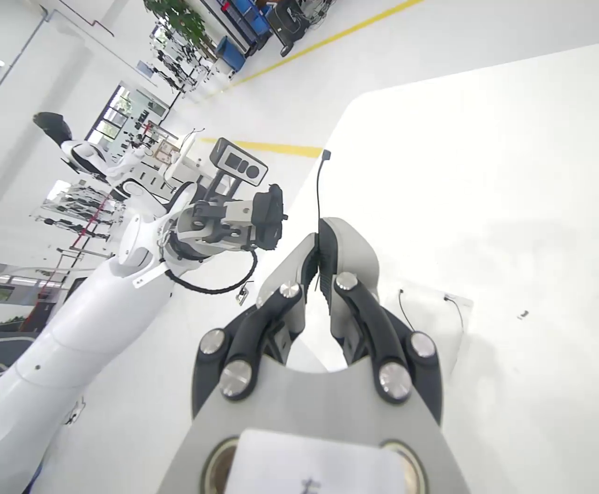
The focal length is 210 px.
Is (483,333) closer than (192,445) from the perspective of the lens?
No

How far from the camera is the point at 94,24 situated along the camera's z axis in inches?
180.01

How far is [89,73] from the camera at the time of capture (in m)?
4.76

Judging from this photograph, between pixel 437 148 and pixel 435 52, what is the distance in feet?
5.21

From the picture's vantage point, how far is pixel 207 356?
0.07 m

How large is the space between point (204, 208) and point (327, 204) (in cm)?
32.4

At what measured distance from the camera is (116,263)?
0.941 feet

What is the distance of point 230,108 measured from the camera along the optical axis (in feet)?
13.33

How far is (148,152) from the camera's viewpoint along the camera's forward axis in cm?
226.8

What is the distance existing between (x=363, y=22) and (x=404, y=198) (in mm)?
2783

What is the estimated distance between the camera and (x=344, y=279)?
0.278 ft

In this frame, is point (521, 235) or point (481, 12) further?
point (481, 12)

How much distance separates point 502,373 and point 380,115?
51.3cm

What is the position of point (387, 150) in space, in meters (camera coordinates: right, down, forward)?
(0.148, -0.170, 0.441)

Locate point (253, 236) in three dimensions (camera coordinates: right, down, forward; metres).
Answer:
(-0.065, 0.006, 0.213)

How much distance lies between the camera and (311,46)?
9.167 feet

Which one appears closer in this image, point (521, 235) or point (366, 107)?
point (521, 235)
